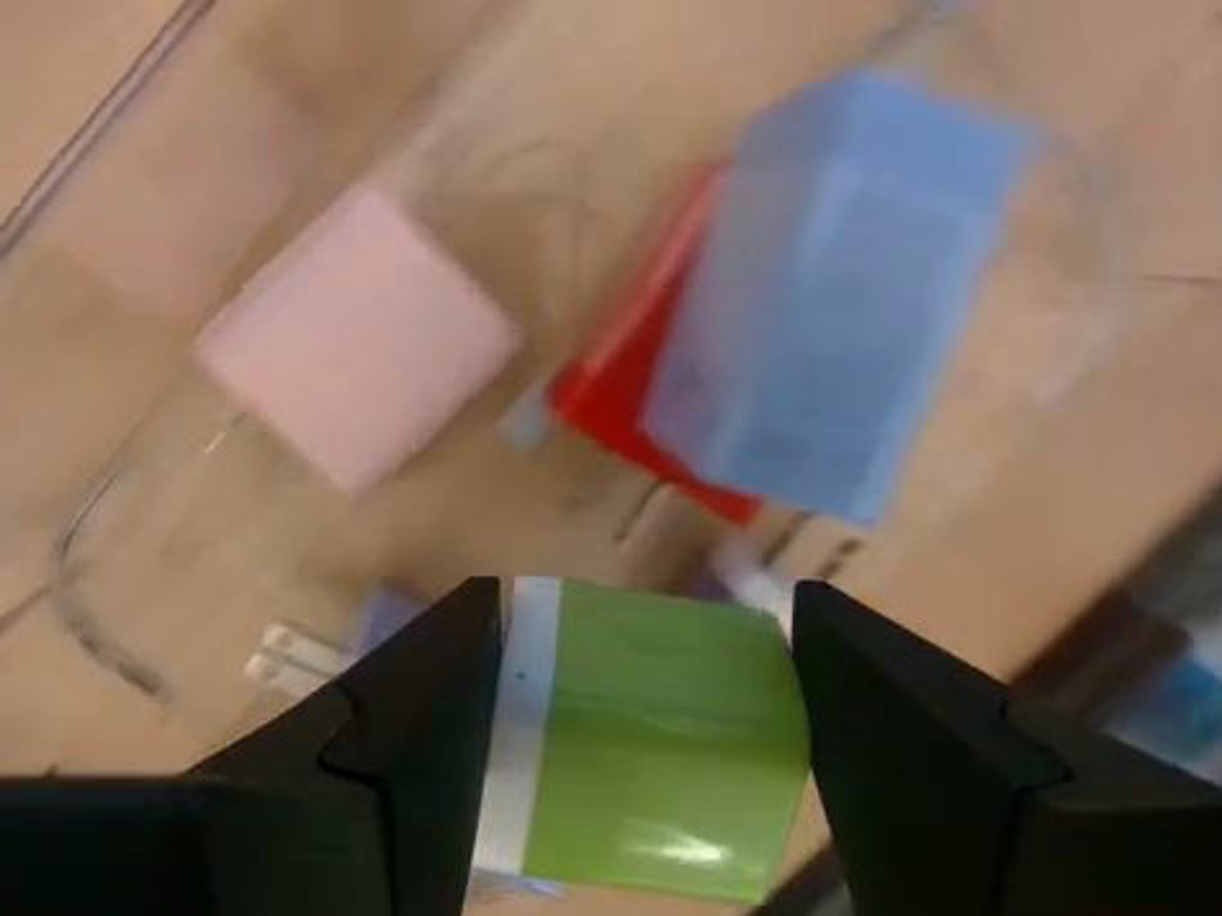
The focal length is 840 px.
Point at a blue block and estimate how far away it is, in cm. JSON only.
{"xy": [855, 227], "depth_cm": 10.5}
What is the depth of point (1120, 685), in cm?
21.9
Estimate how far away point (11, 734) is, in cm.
18.6
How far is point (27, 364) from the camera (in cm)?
16.7
